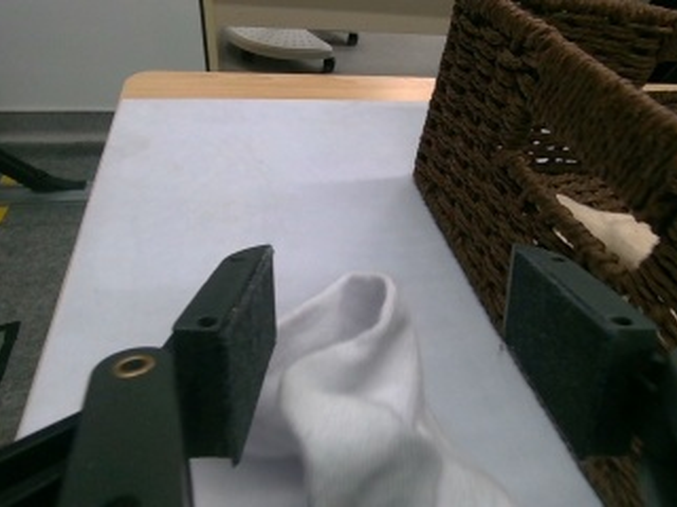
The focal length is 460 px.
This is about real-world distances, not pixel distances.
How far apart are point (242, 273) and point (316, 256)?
0.162 metres

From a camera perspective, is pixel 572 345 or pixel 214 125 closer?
pixel 572 345

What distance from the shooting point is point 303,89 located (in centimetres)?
41.7

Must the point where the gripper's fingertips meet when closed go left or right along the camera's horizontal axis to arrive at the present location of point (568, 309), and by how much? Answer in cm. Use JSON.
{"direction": "right", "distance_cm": 2.8}

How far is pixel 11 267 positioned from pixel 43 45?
2.057 ft

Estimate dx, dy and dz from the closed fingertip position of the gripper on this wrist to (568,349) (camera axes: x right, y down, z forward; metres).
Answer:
(0.028, 0.009, -0.035)

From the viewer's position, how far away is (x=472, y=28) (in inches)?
8.93

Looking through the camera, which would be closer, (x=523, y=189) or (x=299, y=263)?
(x=523, y=189)

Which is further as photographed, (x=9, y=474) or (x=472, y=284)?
(x=472, y=284)

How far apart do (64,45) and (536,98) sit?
1.417 m

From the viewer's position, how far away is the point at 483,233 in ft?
0.758

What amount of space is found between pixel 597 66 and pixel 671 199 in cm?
5.6

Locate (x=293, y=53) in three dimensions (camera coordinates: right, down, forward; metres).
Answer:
(-0.179, -0.787, 1.805)

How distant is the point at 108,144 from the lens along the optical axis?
0.310 metres

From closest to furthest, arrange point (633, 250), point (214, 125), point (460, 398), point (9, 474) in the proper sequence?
point (9, 474) → point (460, 398) → point (633, 250) → point (214, 125)

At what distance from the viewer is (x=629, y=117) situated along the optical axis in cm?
14.4

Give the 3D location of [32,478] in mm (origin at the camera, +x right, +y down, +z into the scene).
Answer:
(-39, 29, 59)

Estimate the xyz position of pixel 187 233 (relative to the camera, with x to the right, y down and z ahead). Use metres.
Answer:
(-0.083, -0.011, 0.254)

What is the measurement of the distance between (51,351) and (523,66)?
0.762ft

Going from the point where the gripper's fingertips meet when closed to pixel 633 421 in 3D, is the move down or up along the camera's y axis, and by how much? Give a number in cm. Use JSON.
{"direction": "down", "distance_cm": 1.9}

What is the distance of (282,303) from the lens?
0.739 feet

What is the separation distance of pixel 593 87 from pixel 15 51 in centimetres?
149.7

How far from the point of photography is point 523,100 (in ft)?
0.634

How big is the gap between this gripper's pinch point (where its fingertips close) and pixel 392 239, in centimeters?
15.5

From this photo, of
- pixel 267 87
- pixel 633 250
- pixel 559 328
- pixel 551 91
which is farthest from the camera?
pixel 267 87

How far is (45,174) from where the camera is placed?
1.179 m

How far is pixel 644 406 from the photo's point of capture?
2.66 inches
